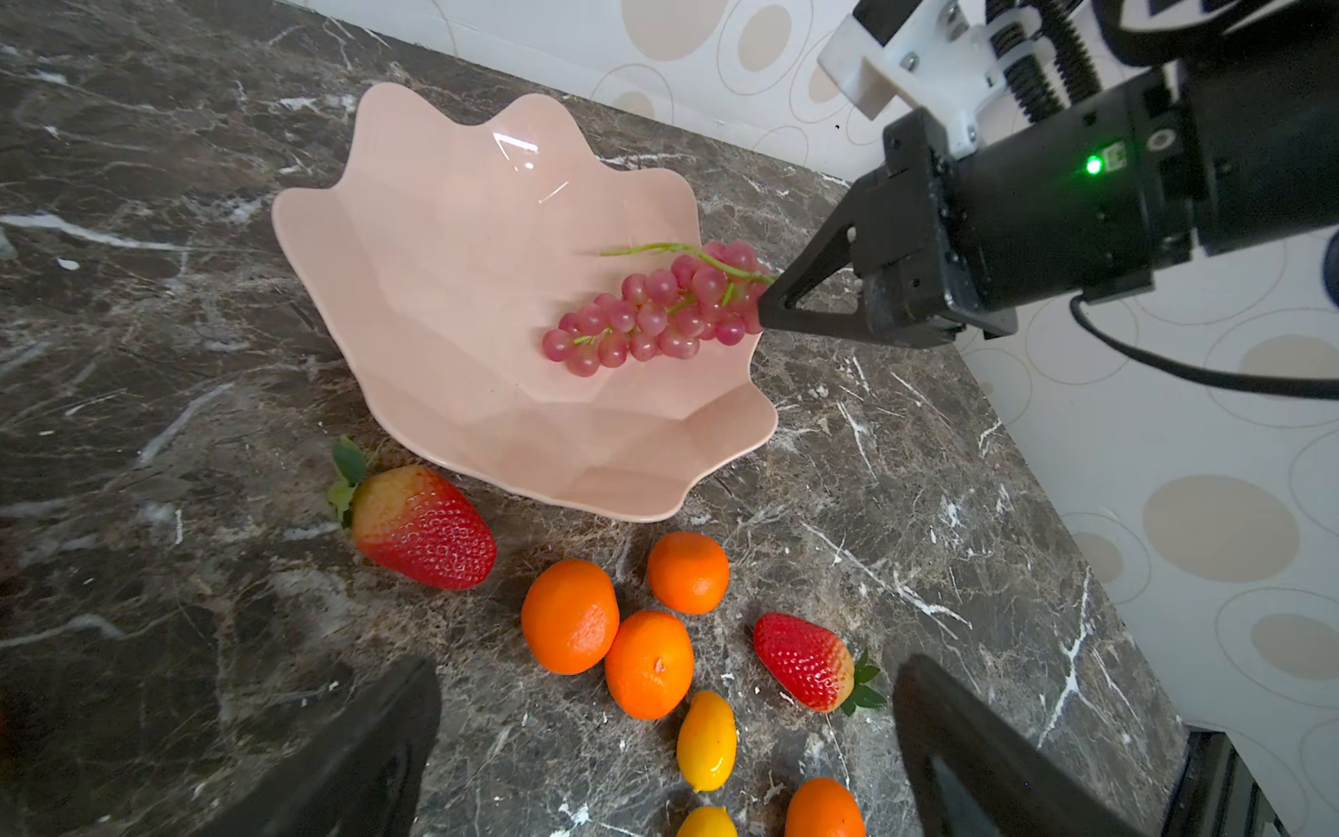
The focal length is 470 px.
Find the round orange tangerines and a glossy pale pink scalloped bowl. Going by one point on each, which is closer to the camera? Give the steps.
Round orange tangerines: at (570, 616), depth ≈ 19.9 cm
Glossy pale pink scalloped bowl: at (434, 253), depth ≈ 25.8 cm
Comparison: 19.9 < 25.8
Answer: round orange tangerines
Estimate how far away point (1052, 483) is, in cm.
59.2
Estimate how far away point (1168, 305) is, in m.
0.499
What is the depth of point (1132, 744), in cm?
40.7
